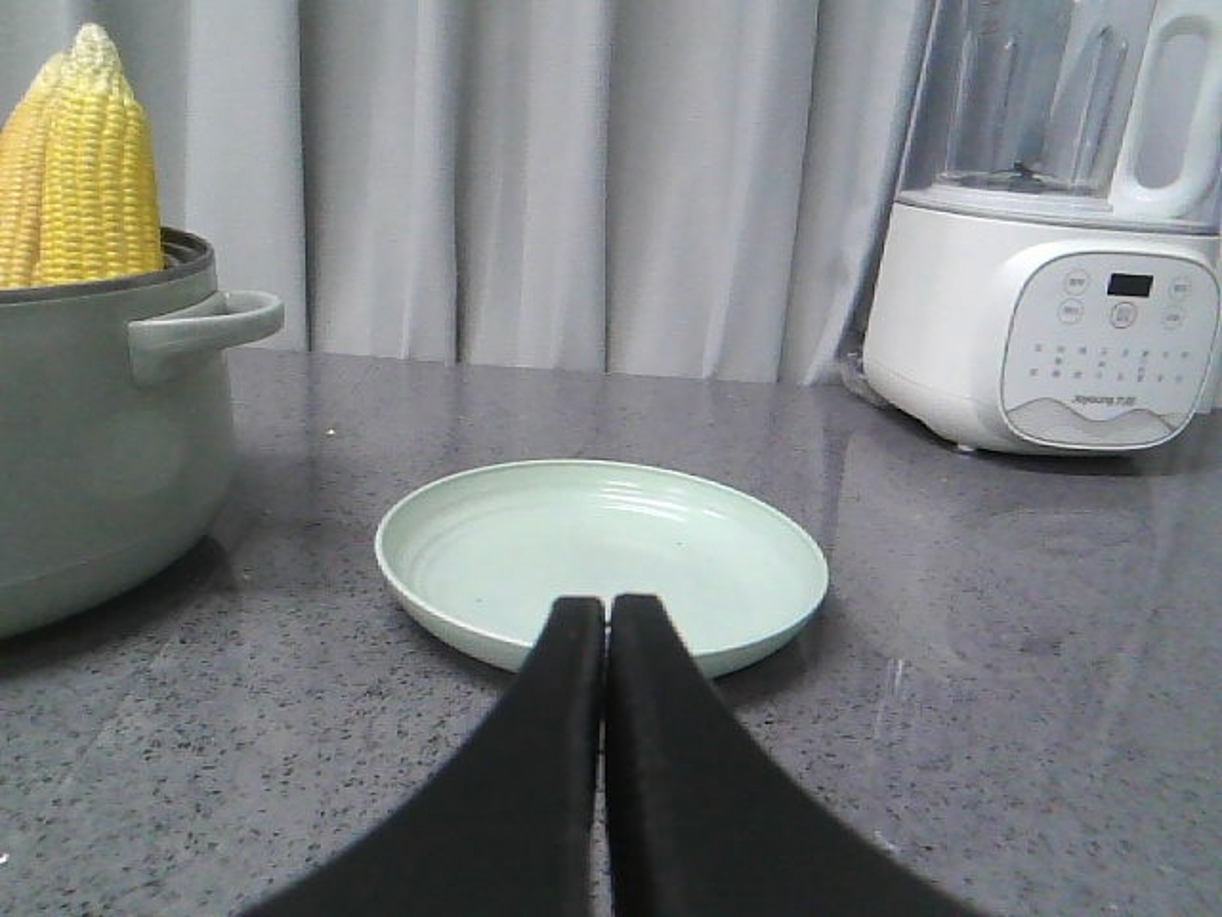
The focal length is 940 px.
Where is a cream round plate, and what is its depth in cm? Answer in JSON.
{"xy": [482, 549], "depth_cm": 44.7}
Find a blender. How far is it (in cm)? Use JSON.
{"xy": [1045, 306], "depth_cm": 61.0}
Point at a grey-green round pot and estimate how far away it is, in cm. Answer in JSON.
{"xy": [117, 411], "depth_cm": 34.3}
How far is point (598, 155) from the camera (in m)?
0.760
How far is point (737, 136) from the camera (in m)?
0.769
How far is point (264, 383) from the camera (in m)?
0.712
